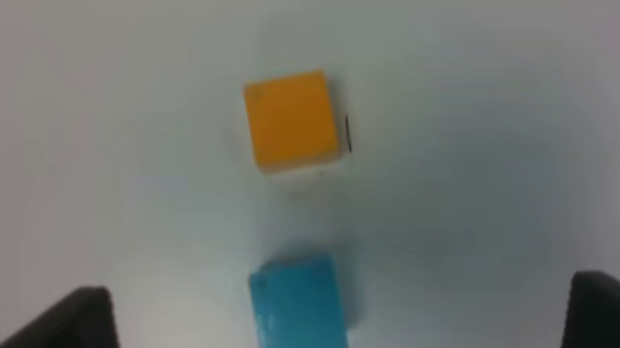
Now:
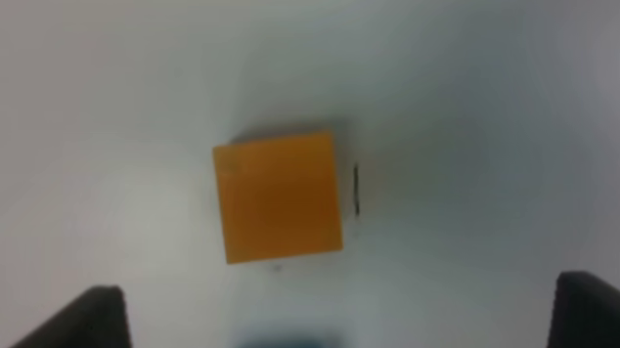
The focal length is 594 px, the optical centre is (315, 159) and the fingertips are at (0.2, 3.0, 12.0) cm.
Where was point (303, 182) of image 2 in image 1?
[307, 104]
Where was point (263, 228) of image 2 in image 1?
[281, 137]
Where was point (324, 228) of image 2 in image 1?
[324, 134]
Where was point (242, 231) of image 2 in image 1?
[265, 140]
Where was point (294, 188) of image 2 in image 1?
[301, 108]
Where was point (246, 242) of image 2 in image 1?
[270, 148]
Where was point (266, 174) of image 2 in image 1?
[281, 100]
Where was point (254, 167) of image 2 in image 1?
[272, 95]
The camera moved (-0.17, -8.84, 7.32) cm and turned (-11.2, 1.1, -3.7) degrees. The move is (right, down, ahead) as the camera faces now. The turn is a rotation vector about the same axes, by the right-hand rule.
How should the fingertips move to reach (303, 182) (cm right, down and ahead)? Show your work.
In image 1: (307, 104)
Lens distortion: small
Without the rotation = (307, 104) rotated by (11.2, -1.1, 3.7) degrees = (303, -18)
Disparity in y = -18 − 182 = -200 px
Pixels from centre = -18 − 159 = -177 px
Depth = (focal length × move down − pixels from centre × move ahead) / disparity = (594 × (-8.84) − (-177) × 7.32) / (-200) = (-5250.96 − (-1295.64)) / (-200) = -3955.32 / (-200) = 19.8 cm
Right of the camera = (x − centre x) × depth / focal length = (303 − 315) × 19.8 / 594 = -0.4 cm
Down from the camera = (y − centre y) × depth / focal length = (182 − 159) × 19.8 / 594 = 0.8 cm
Offset = (right, down, depth) − fingertips = (-0.4, 0.8, 19.8) − (0.2, 3.0, 12.0) = (-0.6, -2.2, 7.8) cm
Between the fingers? no
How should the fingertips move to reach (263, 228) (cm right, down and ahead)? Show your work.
In image 1: (281, 137)
Lens distortion: small
Without the rotation = (281, 137) rotated by (11.2, -1.1, 3.7) degrees = (274, 16)
Disparity in y = 16 − 228 = -212 px
Pixels from centre = 16 − 159 = -143 px
Depth = (focal length × move down − pixels from centre × move ahead) / disparity = (594 × (-8.84) − (-143) × 7.32) / (-212) = (-5250.96 − (-1046.76)) / (-212) = -4204.2 / (-212) = 19.8 cm
Right of the camera = (x − centre x) × depth / focal length = (263 − 315) × 19.8 / 594 = -1.7 cm
Down from the camera = (y − centre y) × depth / focal length = (228 − 159) × 19.8 / 594 = 2.3 cm
Offset = (right, down, depth) − fingertips = (-1.7, 2.3, 19.8) − (0.2, 3.0, 12.0) = (-1.9, -0.7, 7.8) cm
Between the fingers? no
